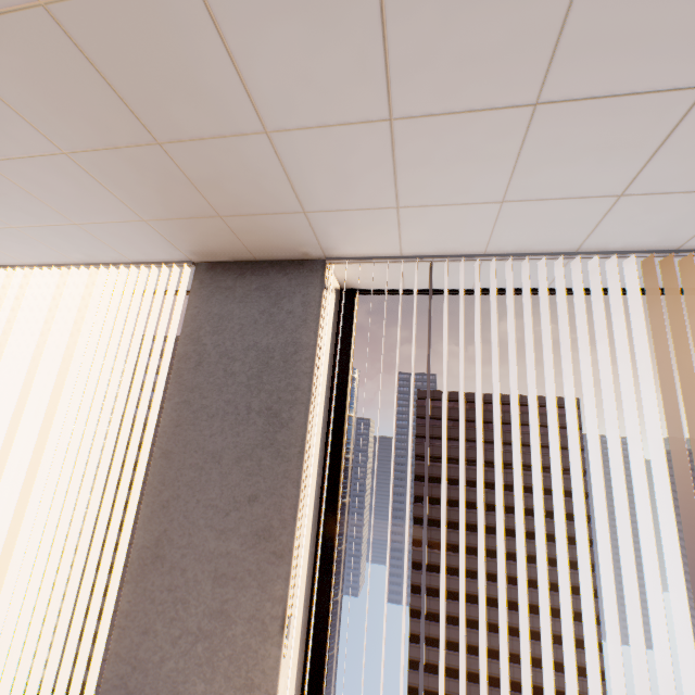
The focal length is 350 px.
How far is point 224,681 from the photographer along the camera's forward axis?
5.79ft

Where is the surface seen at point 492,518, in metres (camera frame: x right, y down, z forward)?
(21.21, 25.02, 50.84)

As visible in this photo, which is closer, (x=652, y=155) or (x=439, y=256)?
(x=652, y=155)

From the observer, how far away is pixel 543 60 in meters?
1.07

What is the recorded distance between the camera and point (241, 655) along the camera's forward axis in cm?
178

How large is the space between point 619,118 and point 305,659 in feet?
10.1

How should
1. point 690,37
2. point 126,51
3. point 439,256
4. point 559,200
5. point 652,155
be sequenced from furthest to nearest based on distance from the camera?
point 439,256, point 559,200, point 652,155, point 126,51, point 690,37

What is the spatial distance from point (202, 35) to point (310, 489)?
2126 mm

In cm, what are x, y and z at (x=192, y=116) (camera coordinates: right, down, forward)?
(-61, -91, 137)

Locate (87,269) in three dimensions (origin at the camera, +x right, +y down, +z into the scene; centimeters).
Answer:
(-212, -63, 283)

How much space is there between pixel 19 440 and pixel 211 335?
10260 cm

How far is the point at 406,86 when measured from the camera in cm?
118

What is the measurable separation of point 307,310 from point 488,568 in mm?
60097

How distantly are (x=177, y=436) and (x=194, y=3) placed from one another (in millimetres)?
2051

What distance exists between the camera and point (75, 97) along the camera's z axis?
1327 millimetres

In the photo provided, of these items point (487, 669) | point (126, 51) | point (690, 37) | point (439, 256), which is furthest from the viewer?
point (487, 669)

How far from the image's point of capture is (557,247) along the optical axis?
1.99m

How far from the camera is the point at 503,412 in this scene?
54.6m

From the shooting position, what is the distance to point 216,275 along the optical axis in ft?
8.13

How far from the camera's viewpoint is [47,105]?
54.1 inches

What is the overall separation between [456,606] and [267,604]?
60.5 meters

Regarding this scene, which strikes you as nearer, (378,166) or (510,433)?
(378,166)

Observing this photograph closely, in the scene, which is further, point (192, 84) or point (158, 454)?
point (158, 454)
